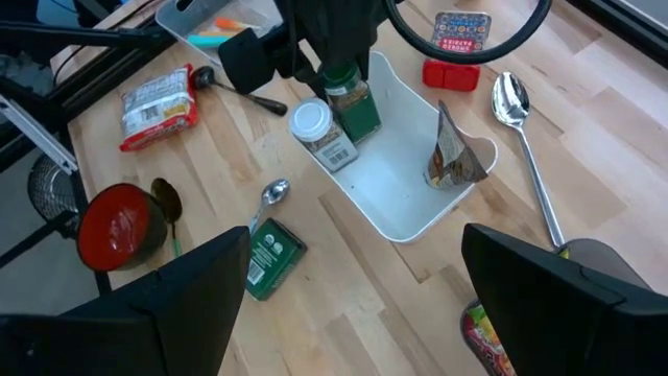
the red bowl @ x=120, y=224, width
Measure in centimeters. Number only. 11.8
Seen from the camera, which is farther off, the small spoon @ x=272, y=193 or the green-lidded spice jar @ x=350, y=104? small spoon
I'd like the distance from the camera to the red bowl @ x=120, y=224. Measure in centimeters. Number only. 46.2
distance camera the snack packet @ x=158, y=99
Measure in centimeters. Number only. 52.0
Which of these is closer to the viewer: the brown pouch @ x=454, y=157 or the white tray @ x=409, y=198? brown pouch
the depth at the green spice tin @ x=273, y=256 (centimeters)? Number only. 39.6
